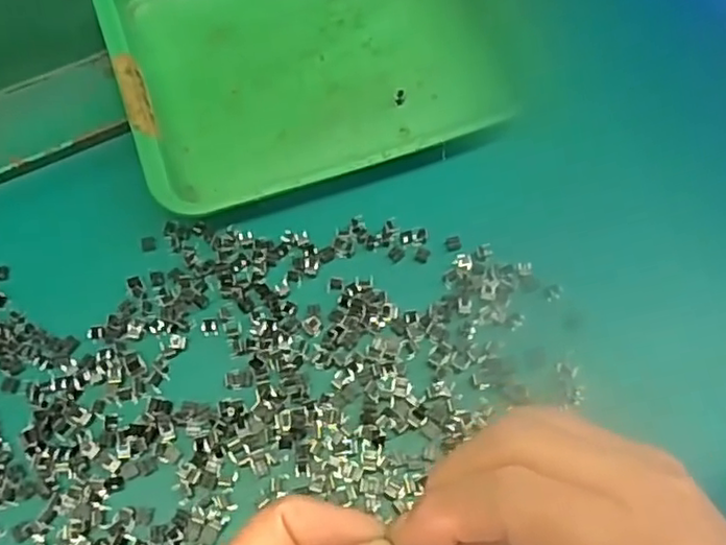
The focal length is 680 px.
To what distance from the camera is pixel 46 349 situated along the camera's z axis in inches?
11.94

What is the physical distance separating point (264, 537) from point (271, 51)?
0.265 metres

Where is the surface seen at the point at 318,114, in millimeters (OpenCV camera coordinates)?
(-24, -86, 367)

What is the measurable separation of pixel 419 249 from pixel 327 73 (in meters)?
0.118

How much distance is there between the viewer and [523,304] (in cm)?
32.0

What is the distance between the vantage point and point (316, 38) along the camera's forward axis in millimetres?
384

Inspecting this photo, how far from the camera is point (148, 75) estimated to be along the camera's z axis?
1.173 ft

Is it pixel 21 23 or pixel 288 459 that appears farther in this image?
pixel 21 23

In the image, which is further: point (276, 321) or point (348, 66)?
point (348, 66)

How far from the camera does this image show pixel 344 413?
0.293m

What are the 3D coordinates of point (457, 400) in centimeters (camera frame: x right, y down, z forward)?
(4.1, 5.6, 29.9)

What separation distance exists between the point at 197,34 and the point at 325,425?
229 millimetres

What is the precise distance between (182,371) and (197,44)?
0.186 meters

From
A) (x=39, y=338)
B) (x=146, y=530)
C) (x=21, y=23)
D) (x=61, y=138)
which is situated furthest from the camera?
(x=21, y=23)

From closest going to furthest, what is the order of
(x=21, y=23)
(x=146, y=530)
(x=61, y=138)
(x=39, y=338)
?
(x=146, y=530) → (x=39, y=338) → (x=61, y=138) → (x=21, y=23)

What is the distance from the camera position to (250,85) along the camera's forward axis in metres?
0.369

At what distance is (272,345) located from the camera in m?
0.306

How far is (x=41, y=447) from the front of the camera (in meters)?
0.282

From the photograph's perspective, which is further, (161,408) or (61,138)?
(61,138)

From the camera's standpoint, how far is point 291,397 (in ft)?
0.970

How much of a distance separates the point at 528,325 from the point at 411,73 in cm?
15.6

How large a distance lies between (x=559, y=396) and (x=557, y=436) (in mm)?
108

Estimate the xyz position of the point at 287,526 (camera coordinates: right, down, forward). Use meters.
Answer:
(-0.025, 0.082, 0.219)
